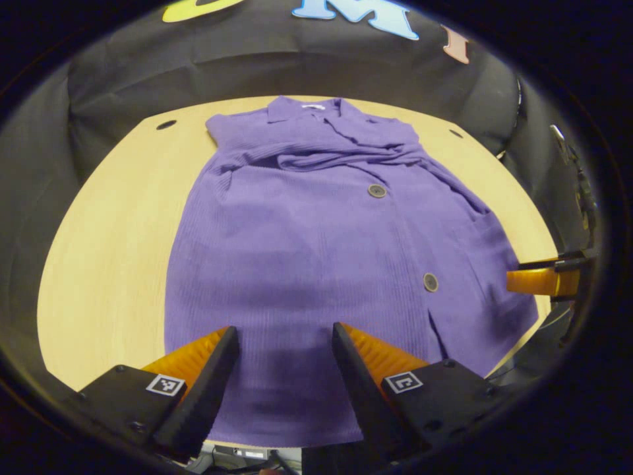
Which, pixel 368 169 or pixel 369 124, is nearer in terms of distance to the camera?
pixel 368 169

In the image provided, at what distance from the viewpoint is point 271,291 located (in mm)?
158

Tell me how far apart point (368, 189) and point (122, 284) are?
303 mm

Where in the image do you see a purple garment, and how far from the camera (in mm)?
(311,264), 177 mm

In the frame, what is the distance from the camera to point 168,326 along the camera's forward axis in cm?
12.2

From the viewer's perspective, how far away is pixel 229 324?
0.137 metres

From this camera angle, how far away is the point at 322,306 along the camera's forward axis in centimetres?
15.9

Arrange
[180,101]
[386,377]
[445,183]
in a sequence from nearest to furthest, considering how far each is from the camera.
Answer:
[386,377]
[445,183]
[180,101]

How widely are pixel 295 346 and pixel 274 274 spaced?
0.221 feet

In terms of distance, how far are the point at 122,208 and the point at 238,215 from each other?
0.191 metres

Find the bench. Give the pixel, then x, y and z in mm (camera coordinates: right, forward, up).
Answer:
(107, 264), at (-237, 149, -34)

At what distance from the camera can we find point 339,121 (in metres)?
0.326

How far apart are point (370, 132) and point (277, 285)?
0.317 m

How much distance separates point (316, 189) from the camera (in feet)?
0.756

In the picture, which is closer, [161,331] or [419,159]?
[161,331]

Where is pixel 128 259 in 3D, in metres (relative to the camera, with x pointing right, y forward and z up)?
(-0.201, 0.159, -0.026)

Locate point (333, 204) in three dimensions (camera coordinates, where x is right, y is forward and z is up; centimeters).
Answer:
(1.9, 22.4, 4.1)

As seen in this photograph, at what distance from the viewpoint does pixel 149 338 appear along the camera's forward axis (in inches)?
4.74

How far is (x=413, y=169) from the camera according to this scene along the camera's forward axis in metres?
0.293
